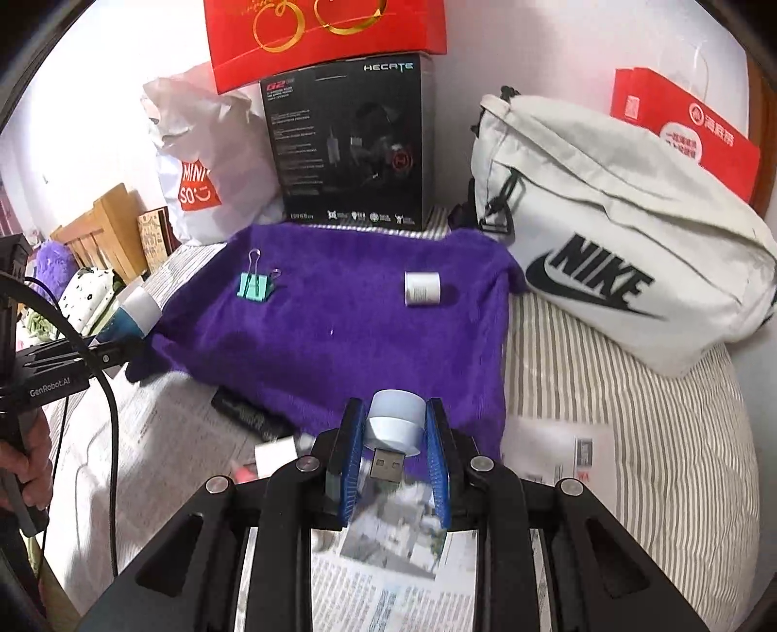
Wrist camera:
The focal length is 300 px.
> After turning the picture upside down, would the teal binder clip end up nearer the bottom edge than the black bar? Format: JSON
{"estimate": "yes"}
> Rebuilding this photo as paper cutout layers, should the white charger be placed in front of the teal binder clip? Format: JSON
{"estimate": "yes"}
> To centre the teal binder clip in a zoomed-in view, which direction should the image itself be dragged, left or right? Format: JSON
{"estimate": "right"}
